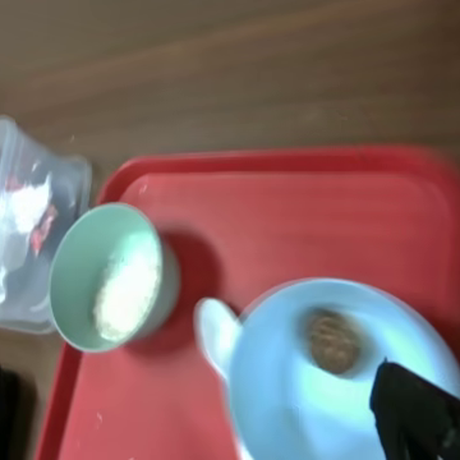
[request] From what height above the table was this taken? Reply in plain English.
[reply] The camera is at 29.1 cm.
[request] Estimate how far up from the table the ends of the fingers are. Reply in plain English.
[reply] The drop is 20.6 cm.
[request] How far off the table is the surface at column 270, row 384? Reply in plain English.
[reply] It's 2.0 cm up.
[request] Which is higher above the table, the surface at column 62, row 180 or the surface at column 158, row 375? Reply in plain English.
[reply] It's the surface at column 62, row 180.
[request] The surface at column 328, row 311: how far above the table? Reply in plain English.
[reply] Its height is 2.7 cm.
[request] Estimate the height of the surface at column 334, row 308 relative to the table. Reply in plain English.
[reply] Its height is 2.8 cm.
